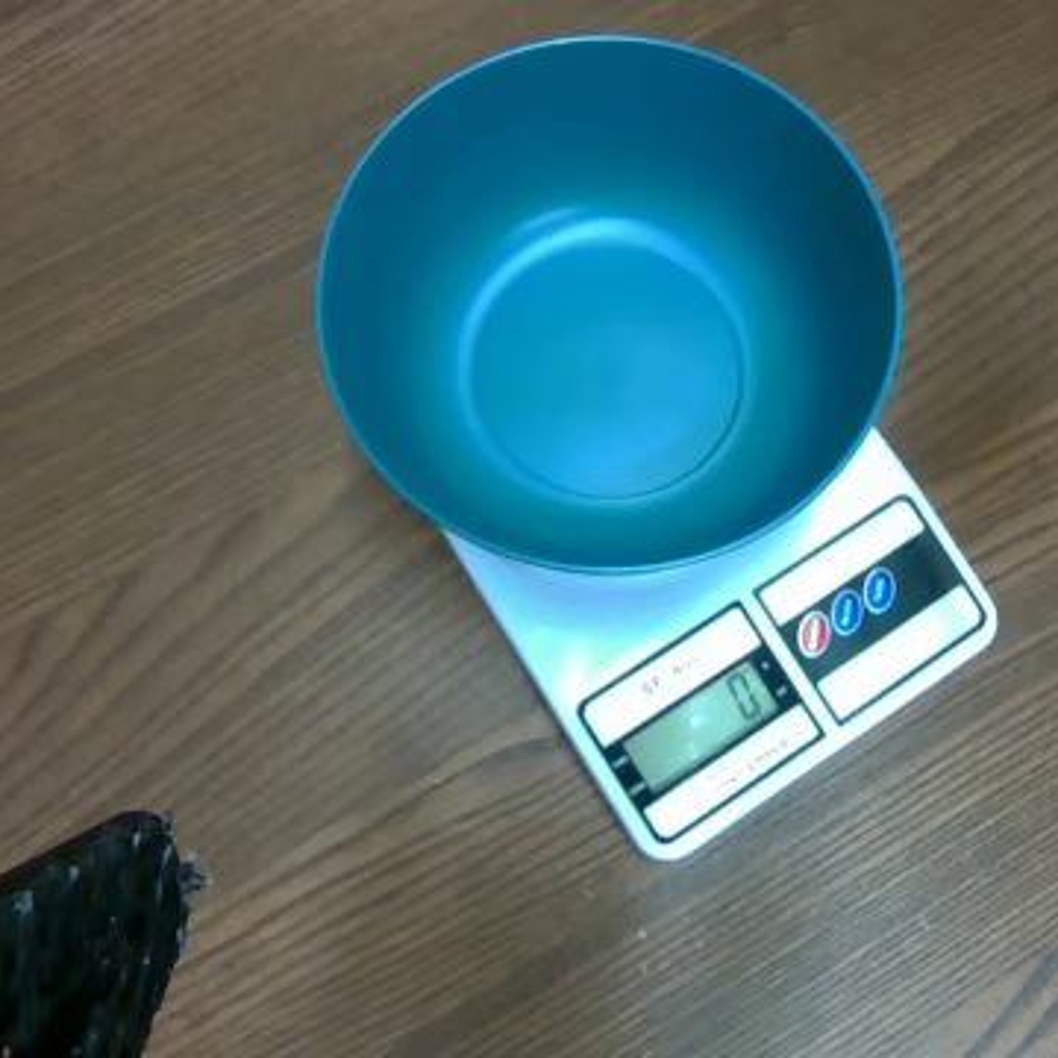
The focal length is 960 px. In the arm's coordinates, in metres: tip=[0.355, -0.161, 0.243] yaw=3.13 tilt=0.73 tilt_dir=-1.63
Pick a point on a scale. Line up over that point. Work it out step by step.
Scale: at (721, 665)
Where the gripper would land: (616, 821)
Gap right in the picture ≈ 0.034 m
Gap up in the picture ≈ 0.051 m
Picture right, in the arm's axes = (cos(yaw), sin(yaw)) = (cos(3.13), sin(3.13)) = (-1.000, 0.012)
Picture up, in the arm's axes = (-sin(yaw), cos(yaw)) = (-0.012, -1.000)
Move = gap right × picture right + gap up × picture up = 0.034 × (-1.000, 0.012) + 0.051 × (-0.012, -1.000) = (-0.035, -0.051) m
New position = tip + move = (0.355, -0.161) + (-0.035, -0.051) = (0.320, -0.212) m
Length of the move = √((-0.035)² + (-0.051)²) = 0.062 m
Already lined up (within 0.02 m)? 0.062 ≥ 0.02, so no
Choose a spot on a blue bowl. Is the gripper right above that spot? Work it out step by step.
Blue bowl: at (609, 268)
Where the gripper would land: (616, 821)
Gap right in the picture ≈ -0.007 m
Gap up in the picture ≈ 0.190 m
Picture right, in the arm's axes = (cos(yaw), sin(yaw)) = (cos(3.13), sin(3.13)) = (-1.000, 0.012)
Picture up, in the arm's axes = (-sin(yaw), cos(yaw)) = (-0.012, -1.000)
Move = gap right × picture right + gap up × picture up = -0.007 × (-1.000, 0.012) + 0.190 × (-0.012, -1.000) = (0.005, -0.190) m
New position = tip + move = (0.355, -0.161) + (0.005, -0.190) = (0.360, -0.351) m
Length of the move = √(0.005² + (-0.190)²) = 0.190 m
Lined up (within 0.02 m)? 0.190 ≥ 0.02, so no
